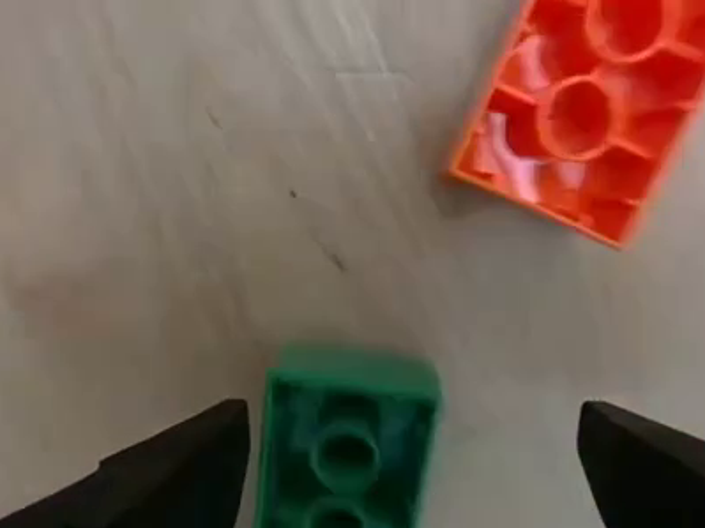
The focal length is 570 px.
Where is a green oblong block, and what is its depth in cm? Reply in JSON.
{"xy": [338, 486], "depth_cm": 9.8}
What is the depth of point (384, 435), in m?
0.097
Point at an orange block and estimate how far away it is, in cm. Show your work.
Pixel: (594, 110)
Endpoints: (511, 41), (682, 126)
Size in the image = √((682 - 511)² + (126 - 41)²) = 191 px
Real size ≈ 2.9 cm
Depth = focal length × real size / size in the image = 570 × 2.9 / 191 = 8.7 cm
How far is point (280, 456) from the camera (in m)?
0.100
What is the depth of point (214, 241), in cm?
11.5
